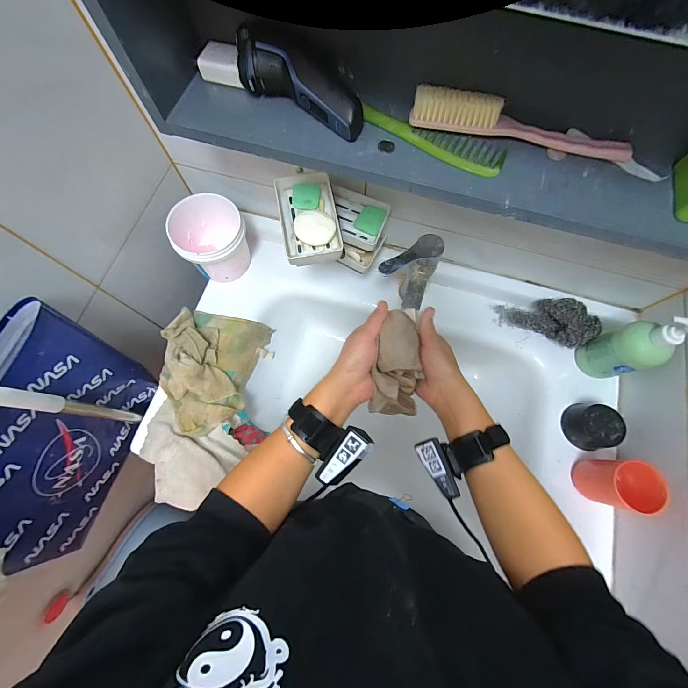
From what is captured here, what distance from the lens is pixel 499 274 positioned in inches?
23.74

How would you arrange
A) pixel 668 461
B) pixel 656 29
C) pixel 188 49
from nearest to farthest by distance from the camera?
pixel 656 29, pixel 188 49, pixel 668 461

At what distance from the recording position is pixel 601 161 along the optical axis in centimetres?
33.3

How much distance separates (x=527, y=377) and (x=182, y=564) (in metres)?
0.603

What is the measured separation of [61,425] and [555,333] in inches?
31.20

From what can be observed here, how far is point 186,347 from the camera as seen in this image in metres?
0.566

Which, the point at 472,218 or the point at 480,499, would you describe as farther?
the point at 472,218

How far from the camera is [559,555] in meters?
0.289

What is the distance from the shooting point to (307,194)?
0.461 m

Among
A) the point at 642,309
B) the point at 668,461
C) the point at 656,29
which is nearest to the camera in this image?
the point at 656,29

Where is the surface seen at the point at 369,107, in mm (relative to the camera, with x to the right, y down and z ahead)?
(29, -262, 350)

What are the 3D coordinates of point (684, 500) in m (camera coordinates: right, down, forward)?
(0.463, 0.212, 0.429)

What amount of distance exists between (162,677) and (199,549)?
0.098 meters

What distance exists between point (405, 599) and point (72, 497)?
51.2 centimetres

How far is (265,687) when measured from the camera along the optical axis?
16.4 cm

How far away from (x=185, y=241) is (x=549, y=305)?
0.683 meters

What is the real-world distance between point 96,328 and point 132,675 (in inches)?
19.82

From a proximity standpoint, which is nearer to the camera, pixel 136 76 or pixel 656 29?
pixel 656 29

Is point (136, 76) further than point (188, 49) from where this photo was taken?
No

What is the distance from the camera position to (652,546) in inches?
17.63

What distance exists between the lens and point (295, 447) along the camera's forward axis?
34.6 centimetres

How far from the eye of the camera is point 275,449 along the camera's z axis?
34.3 centimetres

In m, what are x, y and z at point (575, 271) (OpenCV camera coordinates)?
(0.425, -0.133, 0.582)
